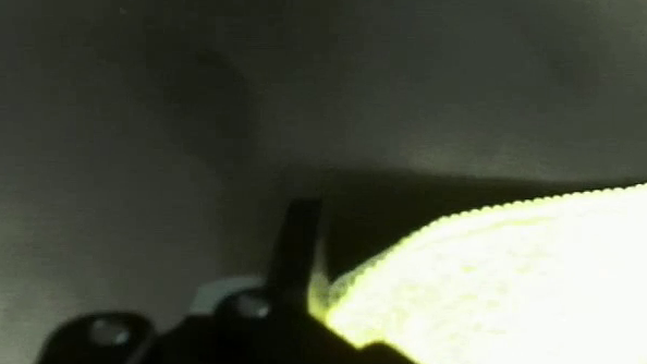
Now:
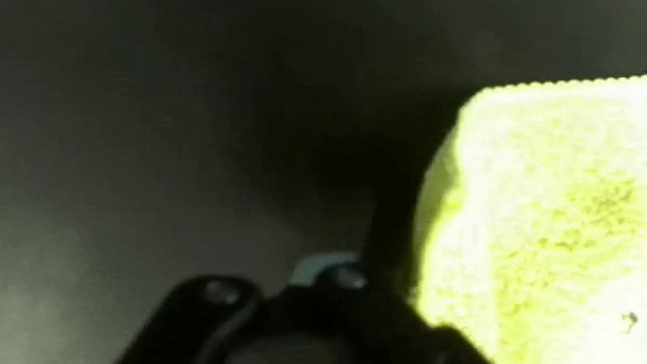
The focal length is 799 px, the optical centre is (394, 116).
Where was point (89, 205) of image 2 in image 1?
[86, 278]
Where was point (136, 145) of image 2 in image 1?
[131, 229]
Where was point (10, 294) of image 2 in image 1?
[10, 352]
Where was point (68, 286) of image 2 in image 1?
hidden
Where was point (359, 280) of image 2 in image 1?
on the gripper
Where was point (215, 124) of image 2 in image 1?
[200, 214]
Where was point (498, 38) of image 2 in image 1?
[449, 150]
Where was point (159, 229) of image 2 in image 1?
[145, 301]
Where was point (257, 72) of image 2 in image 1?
[239, 171]
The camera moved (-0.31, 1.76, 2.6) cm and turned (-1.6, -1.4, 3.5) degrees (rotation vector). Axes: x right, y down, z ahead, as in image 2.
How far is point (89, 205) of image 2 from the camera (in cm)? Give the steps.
Same point in image 1: (86, 278)
Lens distortion: small
With the camera's turn undone = (86, 278) rotated by (1.6, 1.4, -3.5) degrees = (119, 271)
Disparity in y = 271 - 205 = 66 px
Pixels from centre = 271 - 116 = 155 px
Depth = (focal length × move down - pixels from centre × move ahead) / disparity = (799 × 1.76 - 155 × 2.6) / 66 = (1406.24 - 403) / 66 = 1003.24 / 66 = 15.2 cm
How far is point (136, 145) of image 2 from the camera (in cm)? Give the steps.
Same point in image 1: (131, 229)
Lens distortion: small
With the camera's turn undone = (131, 229) rotated by (1.6, 1.4, -3.5) degrees = (160, 221)
Disparity in y = 221 - 145 = 76 px
Pixels from centre = 221 - 116 = 105 px
Depth = (focal length × move down - pixels from centre × move ahead) / disparity = (799 × 1.76 - 105 × 2.6) / 76 = (1406.24 - 273) / 76 = 1133.24 / 76 = 14.9 cm
